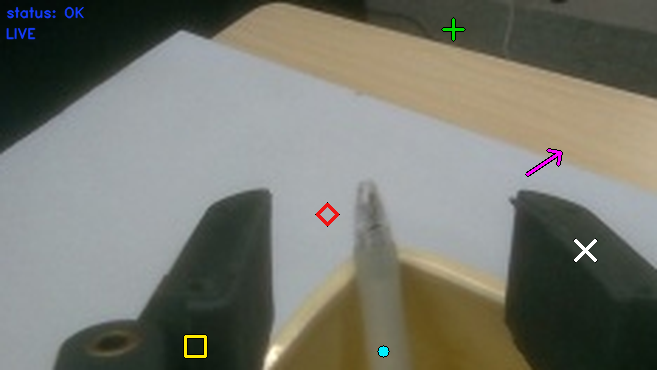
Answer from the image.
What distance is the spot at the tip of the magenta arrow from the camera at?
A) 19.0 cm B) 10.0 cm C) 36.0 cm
C
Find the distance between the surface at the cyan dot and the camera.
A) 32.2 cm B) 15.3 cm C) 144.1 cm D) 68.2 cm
B
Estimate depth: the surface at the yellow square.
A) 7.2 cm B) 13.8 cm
A
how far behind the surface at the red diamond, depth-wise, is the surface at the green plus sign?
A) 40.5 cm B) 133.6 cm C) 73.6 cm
B
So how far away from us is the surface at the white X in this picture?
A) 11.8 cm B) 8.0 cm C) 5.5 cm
B
